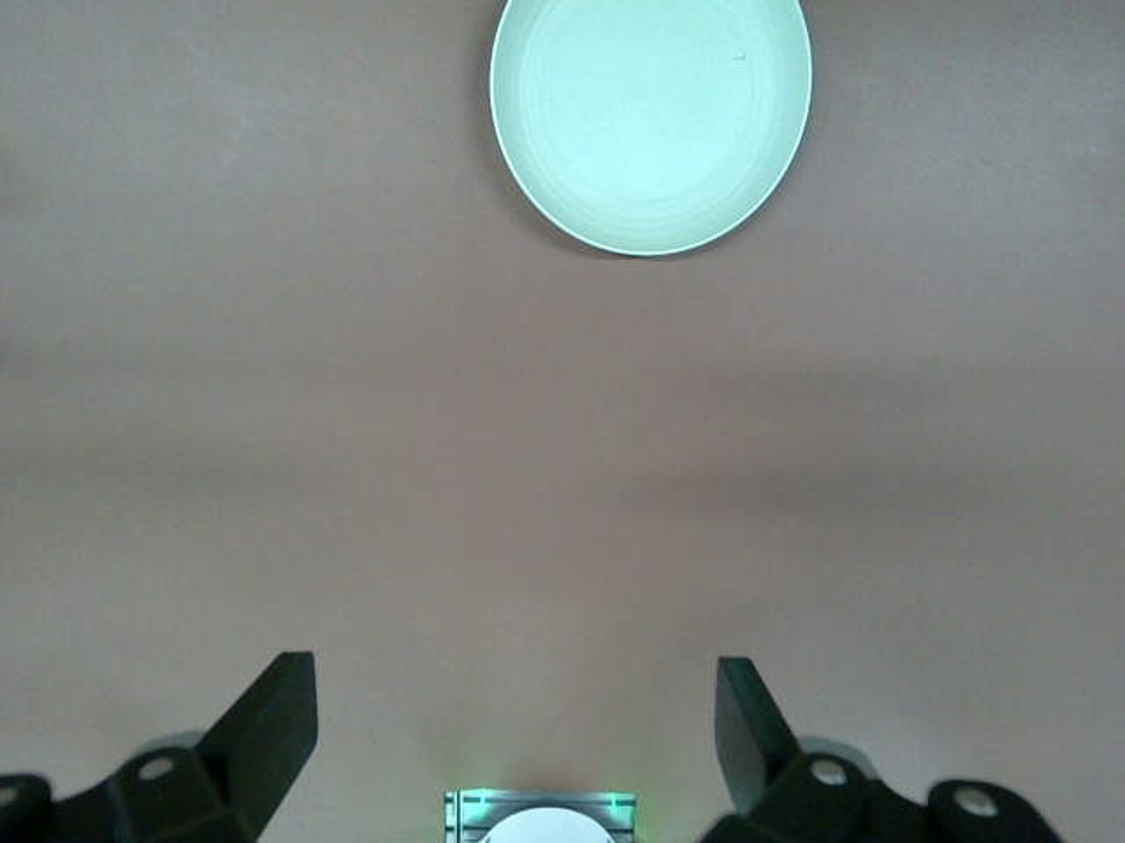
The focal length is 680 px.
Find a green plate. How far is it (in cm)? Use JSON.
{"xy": [651, 122], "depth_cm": 50.3}
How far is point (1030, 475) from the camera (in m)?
0.60
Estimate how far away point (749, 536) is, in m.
0.61
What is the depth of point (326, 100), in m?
0.50
